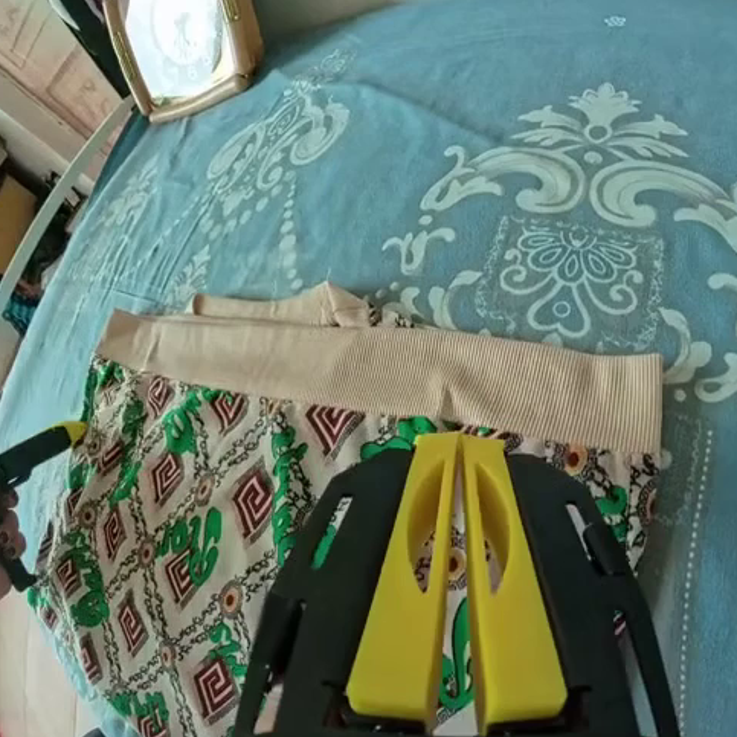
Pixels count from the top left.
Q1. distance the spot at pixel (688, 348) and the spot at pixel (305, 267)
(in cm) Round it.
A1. 33 cm

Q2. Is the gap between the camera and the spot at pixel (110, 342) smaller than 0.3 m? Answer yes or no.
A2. No

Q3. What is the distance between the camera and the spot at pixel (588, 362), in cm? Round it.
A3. 23 cm

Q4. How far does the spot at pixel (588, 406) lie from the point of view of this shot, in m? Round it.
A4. 0.22 m

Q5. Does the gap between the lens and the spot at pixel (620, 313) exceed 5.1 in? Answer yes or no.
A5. Yes

